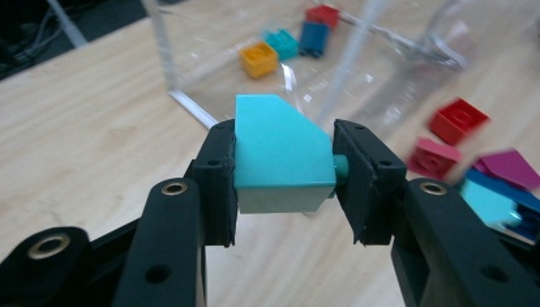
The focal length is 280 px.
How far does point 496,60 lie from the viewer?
0.319 m

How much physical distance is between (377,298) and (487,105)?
0.225 metres

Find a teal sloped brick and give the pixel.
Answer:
[281,154]

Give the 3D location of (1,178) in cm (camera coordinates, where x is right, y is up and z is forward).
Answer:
(-23.8, -2.2, 25.0)

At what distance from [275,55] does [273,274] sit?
0.216m

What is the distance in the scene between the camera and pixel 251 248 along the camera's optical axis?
8.08 inches

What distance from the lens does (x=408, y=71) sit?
31.1cm

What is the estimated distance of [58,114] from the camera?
11.62 inches

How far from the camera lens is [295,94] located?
0.971 ft

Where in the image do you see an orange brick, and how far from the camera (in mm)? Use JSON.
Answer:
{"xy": [258, 59], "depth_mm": 302}

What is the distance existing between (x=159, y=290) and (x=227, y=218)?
34mm

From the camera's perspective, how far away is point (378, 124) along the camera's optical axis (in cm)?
26.8

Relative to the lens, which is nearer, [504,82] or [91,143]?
[91,143]

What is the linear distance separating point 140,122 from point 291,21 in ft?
0.777

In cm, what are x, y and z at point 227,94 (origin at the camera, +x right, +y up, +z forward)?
(-4.5, 6.2, 30.1)

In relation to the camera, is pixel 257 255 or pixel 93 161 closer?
pixel 257 255

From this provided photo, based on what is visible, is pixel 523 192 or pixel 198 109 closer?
pixel 523 192

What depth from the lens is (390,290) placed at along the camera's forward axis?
0.608 feet

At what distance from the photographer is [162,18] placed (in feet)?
0.770
